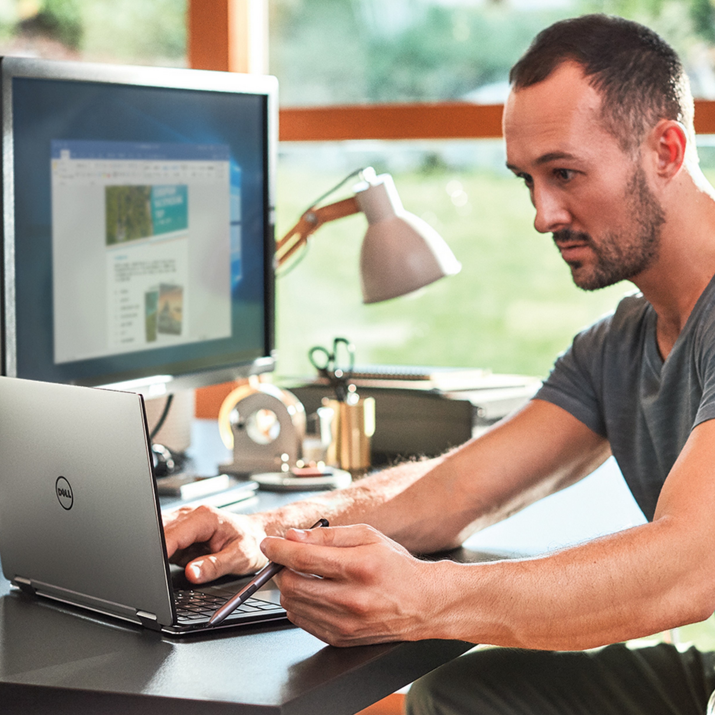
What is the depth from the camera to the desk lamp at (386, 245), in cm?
198.0
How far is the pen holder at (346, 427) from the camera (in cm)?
200.4
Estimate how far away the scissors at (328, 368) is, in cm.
213.1
